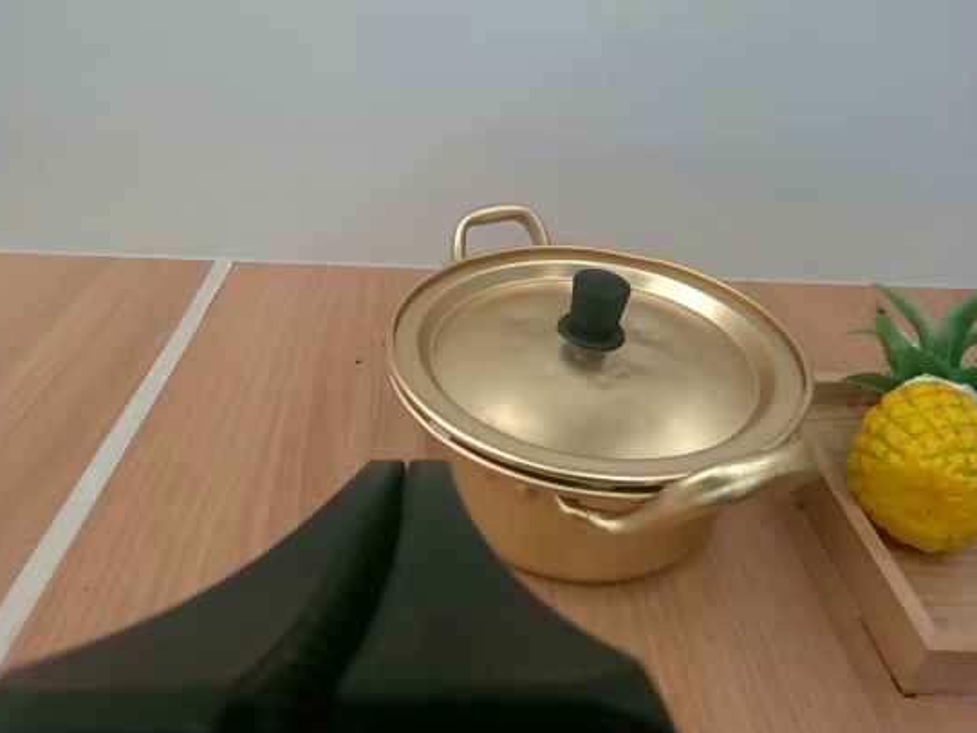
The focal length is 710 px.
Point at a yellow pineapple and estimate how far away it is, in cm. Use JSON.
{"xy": [932, 459], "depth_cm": 25.8}
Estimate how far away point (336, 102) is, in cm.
43.2
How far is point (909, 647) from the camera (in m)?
0.240
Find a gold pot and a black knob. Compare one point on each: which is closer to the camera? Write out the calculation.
Gold pot: pixel (607, 428), depth ~ 24.5 cm
Black knob: pixel (593, 309), depth ~ 27.3 cm
Comparison: 24.5 < 27.3
Answer: gold pot
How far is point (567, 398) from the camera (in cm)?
25.6
